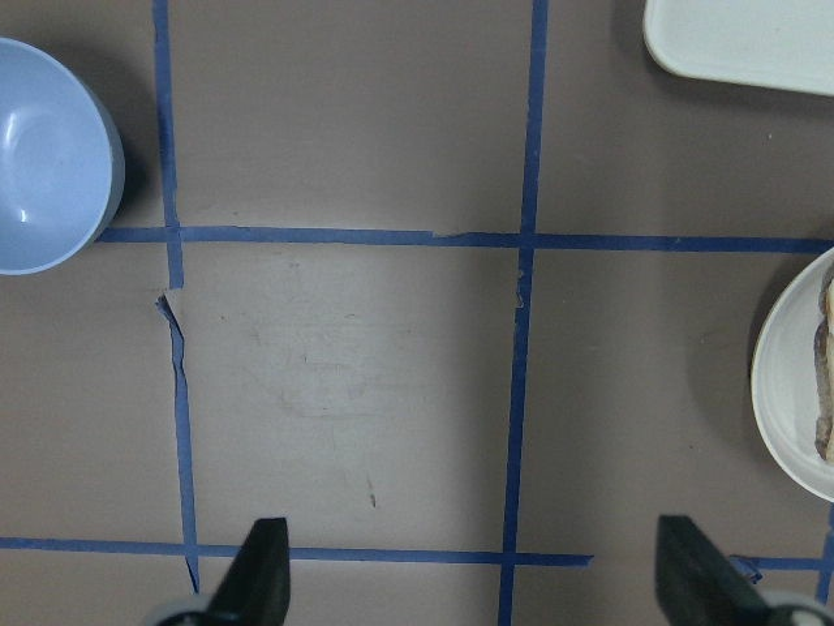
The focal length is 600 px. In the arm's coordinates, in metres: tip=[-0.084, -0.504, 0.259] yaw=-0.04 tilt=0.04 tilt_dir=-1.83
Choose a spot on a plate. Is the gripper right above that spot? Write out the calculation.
Plate: at (783, 374)
Going straight down, the gripper lands at: (443, 338)
Offset right in the picture ≈ 0.238 m
Offset up in the picture ≈ -0.030 m
Picture right, in the arm's axes = (cos(yaw), sin(yaw)) = (cos(-0.04), sin(-0.04)) = (0.999, -0.040)
Picture up, in the arm's axes = (-sin(yaw), cos(yaw)) = (0.040, 0.999)
Move = offset right × picture right + offset up × picture up = 0.238 × (0.999, -0.040) + (-0.030) × (0.040, 0.999) = (0.237, -0.039) m
Goal = tip + move = (-0.084, -0.504) + (0.237, -0.039) = (0.153, -0.543) m
Distance to move = √(0.237² + (-0.039)²) = 0.240 m
Lined up (within 0.02 m)? 0.240 ≥ 0.02, so no
